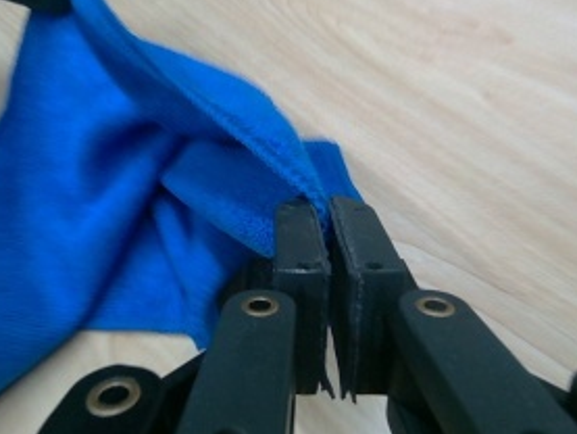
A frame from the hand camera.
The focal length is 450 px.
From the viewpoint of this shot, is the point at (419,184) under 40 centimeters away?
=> Yep.
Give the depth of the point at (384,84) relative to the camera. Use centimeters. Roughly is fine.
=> The point at (384,84) sits about 27 centimeters away.
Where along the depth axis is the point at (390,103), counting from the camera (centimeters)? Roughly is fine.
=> Close to 26 centimeters.
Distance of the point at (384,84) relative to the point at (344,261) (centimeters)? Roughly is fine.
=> Estimated: 21 centimeters.
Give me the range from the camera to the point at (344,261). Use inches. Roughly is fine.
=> It's 3 inches away.
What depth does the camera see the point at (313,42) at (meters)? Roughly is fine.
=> Its depth is about 0.30 meters.
